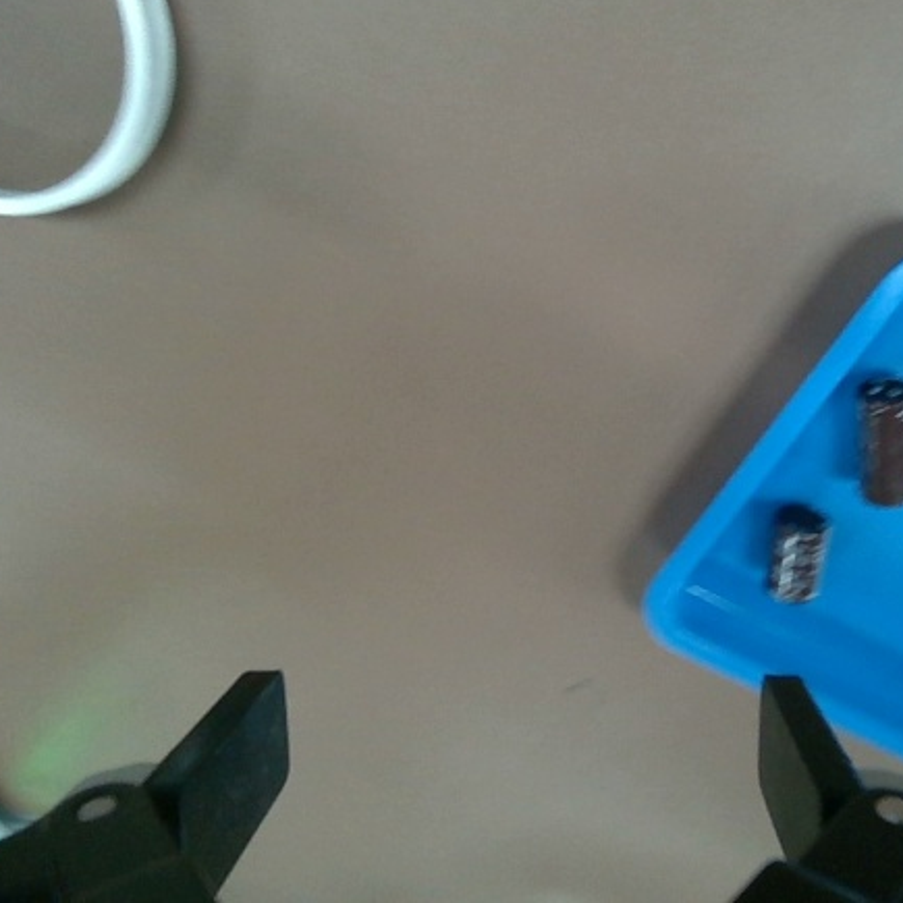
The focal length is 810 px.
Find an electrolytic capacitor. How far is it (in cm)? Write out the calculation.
Pixel: (800, 528)
Edges: (792, 600), (805, 507)
Size in the image = sqrt((805 - 792)**2 + (600 - 507)**2) = 94 px
Actual size ~ 5.1 cm
Distance from the camera = focal length * actual size / size in the image = 810 * 5.1 / 94 = 43.9 cm
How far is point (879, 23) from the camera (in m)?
0.34
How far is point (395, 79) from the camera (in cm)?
35.7
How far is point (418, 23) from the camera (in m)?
0.35
